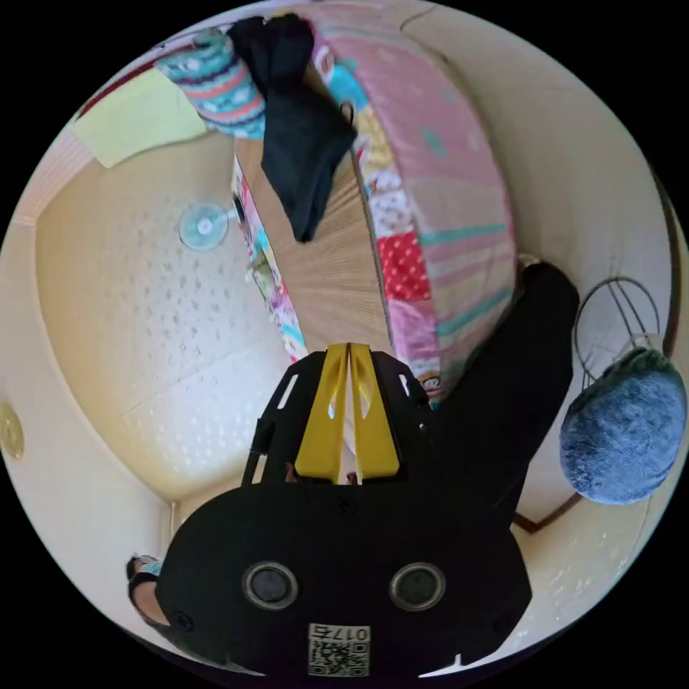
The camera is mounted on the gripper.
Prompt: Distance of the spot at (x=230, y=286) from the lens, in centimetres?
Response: 133.9 cm.

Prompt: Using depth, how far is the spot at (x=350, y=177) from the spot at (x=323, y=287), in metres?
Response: 0.311 m.

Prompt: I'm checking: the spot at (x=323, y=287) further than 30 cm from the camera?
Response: Yep.

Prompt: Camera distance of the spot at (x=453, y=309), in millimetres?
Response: 283 mm.

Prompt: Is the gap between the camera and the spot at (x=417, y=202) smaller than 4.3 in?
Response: Nope.

